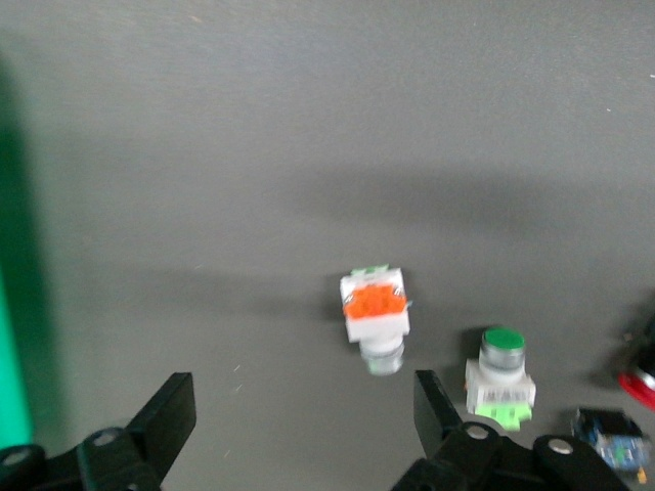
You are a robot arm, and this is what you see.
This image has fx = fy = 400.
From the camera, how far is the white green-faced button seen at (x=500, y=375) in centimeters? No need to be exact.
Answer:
25cm
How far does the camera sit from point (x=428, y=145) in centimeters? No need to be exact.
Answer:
23cm
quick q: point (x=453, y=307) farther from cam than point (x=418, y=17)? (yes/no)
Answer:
yes
